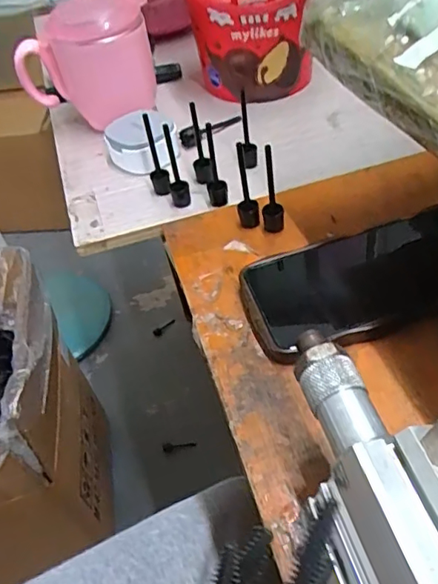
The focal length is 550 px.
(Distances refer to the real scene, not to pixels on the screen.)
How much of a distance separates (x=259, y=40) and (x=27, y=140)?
3.606 feet

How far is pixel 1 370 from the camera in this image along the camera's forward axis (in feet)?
2.705

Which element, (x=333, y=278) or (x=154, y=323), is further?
(x=154, y=323)

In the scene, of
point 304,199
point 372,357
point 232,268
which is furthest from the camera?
point 304,199

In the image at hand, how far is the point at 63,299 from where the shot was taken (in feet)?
4.587

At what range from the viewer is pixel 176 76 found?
573 mm

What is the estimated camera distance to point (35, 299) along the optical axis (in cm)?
76.0

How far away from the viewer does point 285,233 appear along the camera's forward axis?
380mm

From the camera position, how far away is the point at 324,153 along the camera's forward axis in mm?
472

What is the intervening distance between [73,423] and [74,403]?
3.5 cm

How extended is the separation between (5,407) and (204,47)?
0.443 meters

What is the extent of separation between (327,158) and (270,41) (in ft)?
0.366

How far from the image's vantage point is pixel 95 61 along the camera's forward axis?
1.546 feet

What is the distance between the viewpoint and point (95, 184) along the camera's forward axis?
469 mm

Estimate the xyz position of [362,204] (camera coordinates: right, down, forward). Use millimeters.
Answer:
(102, -61, 386)

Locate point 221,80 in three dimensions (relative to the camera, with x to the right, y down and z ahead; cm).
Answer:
(0.3, -19.4, 52.2)

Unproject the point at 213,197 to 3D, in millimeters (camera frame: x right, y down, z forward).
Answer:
(-4, -70, 416)

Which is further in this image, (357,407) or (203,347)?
(203,347)

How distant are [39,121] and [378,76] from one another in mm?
1266

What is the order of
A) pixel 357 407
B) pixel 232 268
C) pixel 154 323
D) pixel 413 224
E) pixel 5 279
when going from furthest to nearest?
pixel 154 323, pixel 5 279, pixel 413 224, pixel 232 268, pixel 357 407

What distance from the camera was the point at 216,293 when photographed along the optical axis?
35.2cm

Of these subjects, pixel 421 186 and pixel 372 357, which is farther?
pixel 421 186

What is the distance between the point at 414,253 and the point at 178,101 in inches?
10.98
